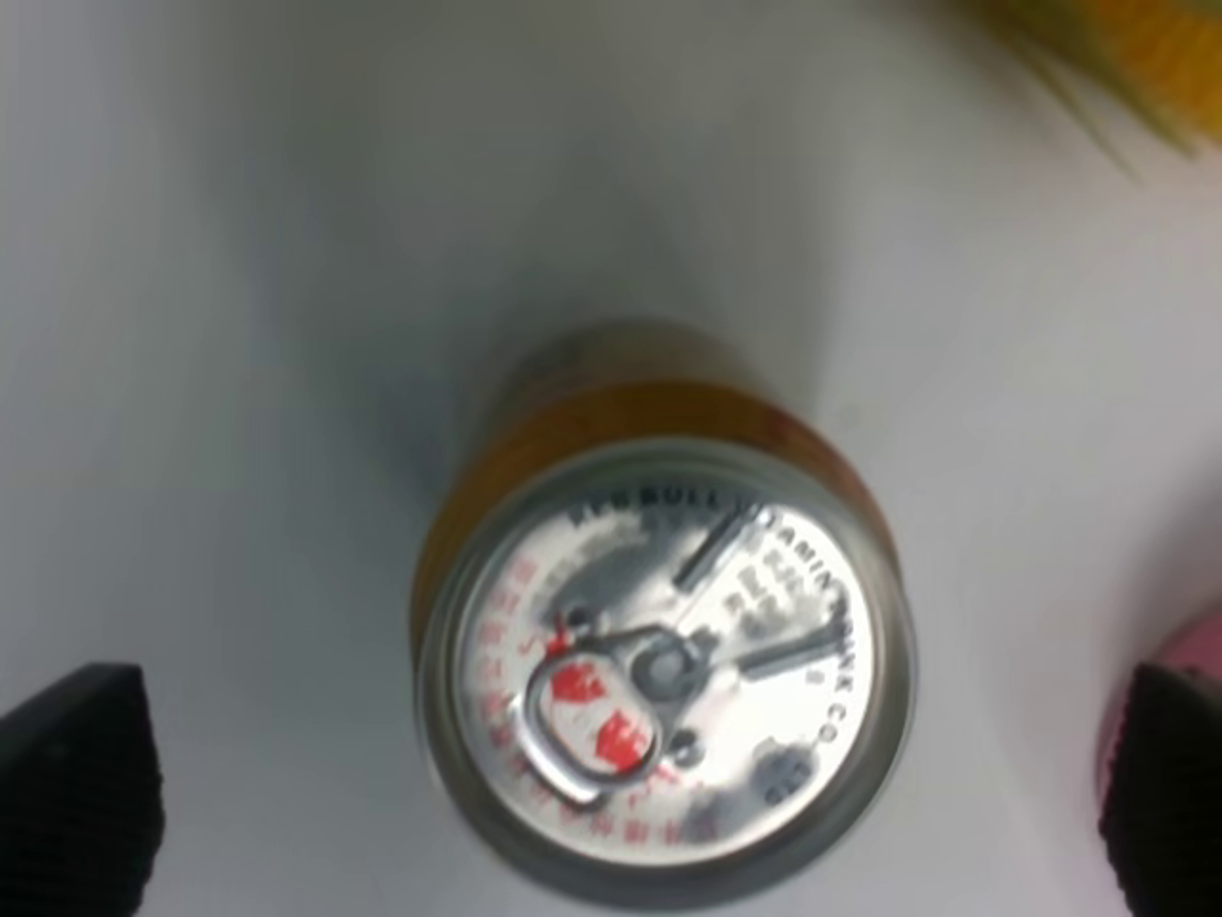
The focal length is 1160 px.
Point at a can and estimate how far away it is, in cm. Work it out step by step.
Pixel: (663, 654)
Opposite edges: (469, 462), (849, 827)
Size in the image = √((849 - 469)² + (827 - 462)²) = 527 px
Physical size ≈ 6.4 cm
Distance from the camera = focal length · physical size / size in the image = 1160 · 6.4 / 527 = 14.1 cm
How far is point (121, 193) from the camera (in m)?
0.202
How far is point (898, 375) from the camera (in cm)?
21.6
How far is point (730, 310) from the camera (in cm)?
21.1
